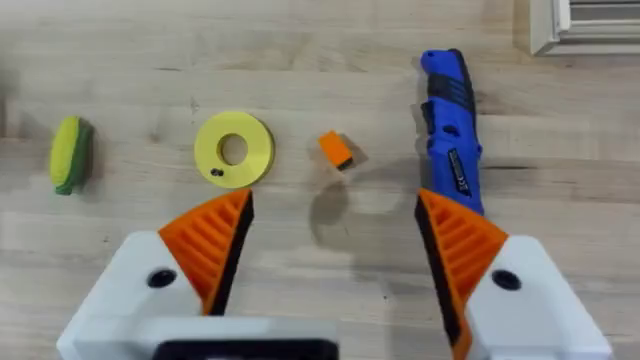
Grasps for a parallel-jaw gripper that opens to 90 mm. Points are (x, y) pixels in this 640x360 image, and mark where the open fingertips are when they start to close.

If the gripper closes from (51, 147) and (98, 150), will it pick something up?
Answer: Yes

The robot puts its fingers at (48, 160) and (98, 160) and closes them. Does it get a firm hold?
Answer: Yes

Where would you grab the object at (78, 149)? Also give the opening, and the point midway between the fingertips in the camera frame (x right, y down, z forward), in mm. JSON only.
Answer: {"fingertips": [[48, 162], [99, 150]], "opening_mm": 67, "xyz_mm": [-305, -22, 444]}

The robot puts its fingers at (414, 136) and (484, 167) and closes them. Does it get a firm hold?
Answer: Yes

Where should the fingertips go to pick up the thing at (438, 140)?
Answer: [[414, 130], [480, 125]]

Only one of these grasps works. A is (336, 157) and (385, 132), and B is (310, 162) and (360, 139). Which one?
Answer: B

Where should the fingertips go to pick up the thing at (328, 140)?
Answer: [[318, 161], [351, 139]]

